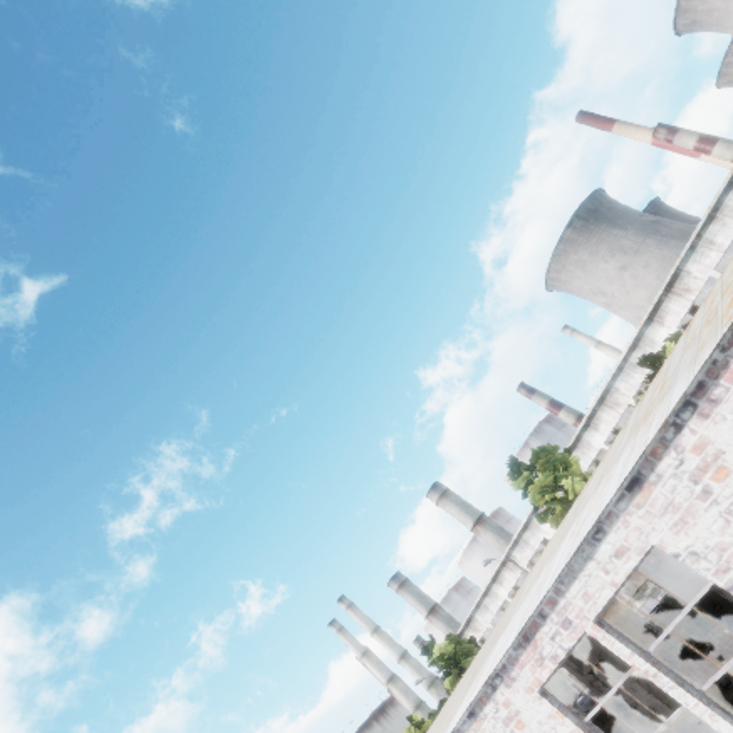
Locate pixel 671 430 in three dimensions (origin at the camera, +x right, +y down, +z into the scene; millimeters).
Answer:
(3947, 869, 7072)

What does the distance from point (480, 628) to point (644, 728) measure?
1451 inches

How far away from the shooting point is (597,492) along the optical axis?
9.75 metres

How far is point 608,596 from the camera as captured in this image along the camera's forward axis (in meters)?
7.98

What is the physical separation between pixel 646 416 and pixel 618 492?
2.22 metres

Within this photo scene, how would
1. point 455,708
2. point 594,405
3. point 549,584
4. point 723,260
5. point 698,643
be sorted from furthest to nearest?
point 723,260 → point 594,405 → point 698,643 → point 455,708 → point 549,584

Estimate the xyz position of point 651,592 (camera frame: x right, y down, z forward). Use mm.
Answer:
(19565, 15757, 36675)

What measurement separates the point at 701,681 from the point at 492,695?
11697 millimetres

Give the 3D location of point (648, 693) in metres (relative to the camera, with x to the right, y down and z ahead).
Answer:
(5.87, 6.88, 10.99)

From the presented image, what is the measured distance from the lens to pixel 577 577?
822cm

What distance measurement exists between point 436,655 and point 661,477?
2946 cm

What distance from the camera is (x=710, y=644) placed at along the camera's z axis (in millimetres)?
17410

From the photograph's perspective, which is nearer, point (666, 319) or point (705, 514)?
point (705, 514)

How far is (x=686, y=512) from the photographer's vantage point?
713 cm

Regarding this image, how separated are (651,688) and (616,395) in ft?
104

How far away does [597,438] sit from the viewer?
136 feet

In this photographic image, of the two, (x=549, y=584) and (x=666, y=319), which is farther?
(x=666, y=319)

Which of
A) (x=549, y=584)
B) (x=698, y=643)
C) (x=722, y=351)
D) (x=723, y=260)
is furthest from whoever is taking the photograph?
(x=723, y=260)

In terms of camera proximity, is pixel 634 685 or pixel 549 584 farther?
pixel 634 685

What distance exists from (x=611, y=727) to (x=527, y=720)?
13.7 metres

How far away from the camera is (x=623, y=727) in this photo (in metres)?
19.9

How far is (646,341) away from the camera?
38.2 m

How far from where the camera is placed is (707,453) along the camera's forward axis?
687cm
